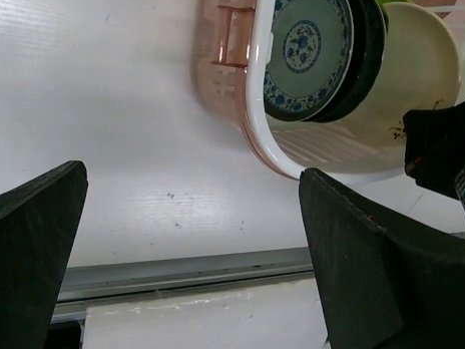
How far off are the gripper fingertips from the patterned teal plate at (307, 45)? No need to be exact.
28 cm.
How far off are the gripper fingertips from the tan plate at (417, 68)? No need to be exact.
35 cm.
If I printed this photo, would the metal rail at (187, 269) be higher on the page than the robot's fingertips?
No.
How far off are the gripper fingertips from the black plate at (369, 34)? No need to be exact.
27 cm.
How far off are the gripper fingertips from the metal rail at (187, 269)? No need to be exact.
40 cm.
